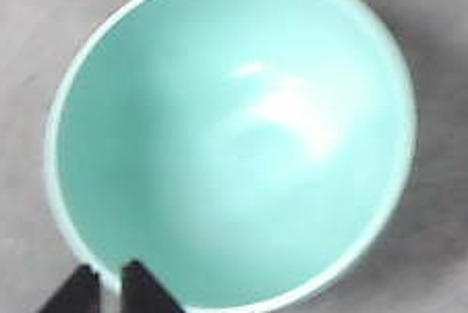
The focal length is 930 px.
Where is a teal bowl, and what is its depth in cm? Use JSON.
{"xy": [235, 115], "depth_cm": 35.2}
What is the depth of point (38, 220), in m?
0.377
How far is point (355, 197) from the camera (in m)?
0.306
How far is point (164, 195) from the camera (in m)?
0.345
